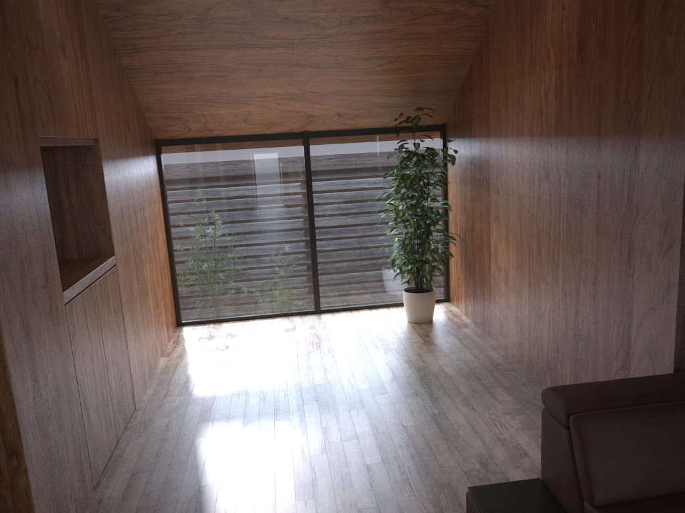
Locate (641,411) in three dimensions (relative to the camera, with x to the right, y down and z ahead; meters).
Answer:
(0.95, 0.50, 1.95)

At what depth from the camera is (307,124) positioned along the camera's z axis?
15.6 ft

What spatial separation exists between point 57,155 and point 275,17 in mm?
1510

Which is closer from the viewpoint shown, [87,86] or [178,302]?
[87,86]

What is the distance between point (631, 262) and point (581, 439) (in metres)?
0.94

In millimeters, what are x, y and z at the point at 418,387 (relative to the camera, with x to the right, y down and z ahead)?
(395, 765, 3542)

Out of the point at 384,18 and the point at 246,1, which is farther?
the point at 384,18

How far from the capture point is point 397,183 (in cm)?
465

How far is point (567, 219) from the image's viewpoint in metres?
3.03

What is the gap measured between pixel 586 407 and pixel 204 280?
144 inches

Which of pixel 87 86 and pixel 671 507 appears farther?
pixel 87 86

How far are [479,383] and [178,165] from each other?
2922 millimetres

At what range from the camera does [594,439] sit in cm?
189

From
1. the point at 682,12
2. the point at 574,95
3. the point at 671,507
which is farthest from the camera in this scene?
the point at 574,95

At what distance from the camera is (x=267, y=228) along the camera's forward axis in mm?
4993

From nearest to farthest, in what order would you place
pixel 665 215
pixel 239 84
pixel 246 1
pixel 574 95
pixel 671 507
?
pixel 671 507 < pixel 665 215 < pixel 574 95 < pixel 246 1 < pixel 239 84

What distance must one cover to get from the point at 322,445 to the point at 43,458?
1.26 meters

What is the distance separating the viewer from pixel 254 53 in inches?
153

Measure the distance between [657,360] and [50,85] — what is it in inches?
109

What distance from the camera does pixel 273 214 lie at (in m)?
4.98

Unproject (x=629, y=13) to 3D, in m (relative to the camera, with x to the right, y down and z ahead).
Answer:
(1.12, -0.99, 2.39)

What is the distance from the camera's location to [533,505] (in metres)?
2.08

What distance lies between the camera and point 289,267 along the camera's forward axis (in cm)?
508
